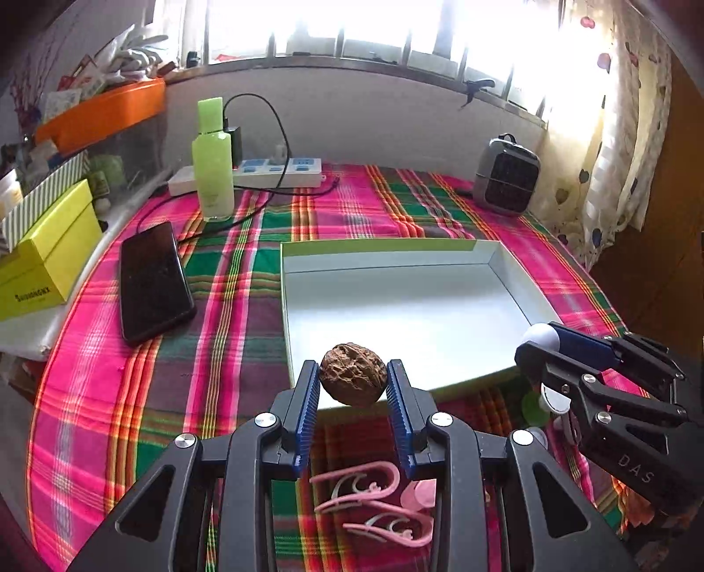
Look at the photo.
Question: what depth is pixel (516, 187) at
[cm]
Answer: about 37.8 centimetres

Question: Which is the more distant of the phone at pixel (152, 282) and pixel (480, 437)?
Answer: the phone at pixel (152, 282)

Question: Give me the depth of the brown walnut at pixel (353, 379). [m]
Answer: about 0.106 metres

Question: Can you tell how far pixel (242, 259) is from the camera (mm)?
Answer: about 251 millimetres

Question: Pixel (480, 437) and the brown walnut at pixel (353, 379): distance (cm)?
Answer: about 5.4 centimetres

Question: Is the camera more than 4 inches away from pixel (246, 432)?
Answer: no

